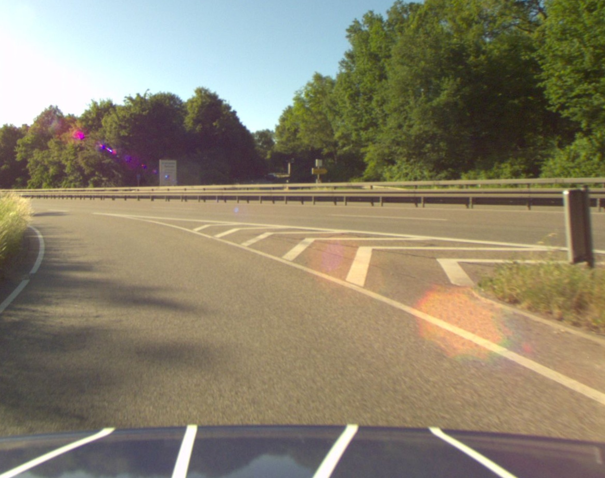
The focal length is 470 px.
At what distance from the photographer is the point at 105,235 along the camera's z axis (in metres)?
14.1

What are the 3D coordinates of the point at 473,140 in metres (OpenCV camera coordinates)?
(16.09, -9.99, 51.68)

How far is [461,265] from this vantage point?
29.4 ft

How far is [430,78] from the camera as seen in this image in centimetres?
4714

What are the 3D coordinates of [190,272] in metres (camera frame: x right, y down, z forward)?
(-2.10, 0.62, 8.52)

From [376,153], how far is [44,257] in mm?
44814

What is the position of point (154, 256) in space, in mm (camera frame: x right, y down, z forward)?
(-3398, 411, 10307)

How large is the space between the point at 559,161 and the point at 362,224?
28953 millimetres

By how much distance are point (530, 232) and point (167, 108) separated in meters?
58.2

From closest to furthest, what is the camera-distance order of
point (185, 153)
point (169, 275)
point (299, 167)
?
point (169, 275), point (185, 153), point (299, 167)

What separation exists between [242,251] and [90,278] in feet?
11.6

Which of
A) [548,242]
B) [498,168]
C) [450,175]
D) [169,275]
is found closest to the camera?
[169,275]

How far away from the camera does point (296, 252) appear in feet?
33.7

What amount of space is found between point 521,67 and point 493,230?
3952cm

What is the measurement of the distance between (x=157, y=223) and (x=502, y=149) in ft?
127

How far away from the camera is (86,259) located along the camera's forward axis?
10.1 meters

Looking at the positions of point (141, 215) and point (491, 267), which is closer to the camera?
point (491, 267)

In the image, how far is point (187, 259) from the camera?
9696 millimetres

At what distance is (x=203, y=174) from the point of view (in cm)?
5983

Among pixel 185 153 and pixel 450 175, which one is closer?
pixel 450 175

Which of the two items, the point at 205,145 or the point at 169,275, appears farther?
the point at 205,145

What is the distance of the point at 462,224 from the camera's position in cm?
1463

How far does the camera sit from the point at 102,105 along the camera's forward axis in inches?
2777
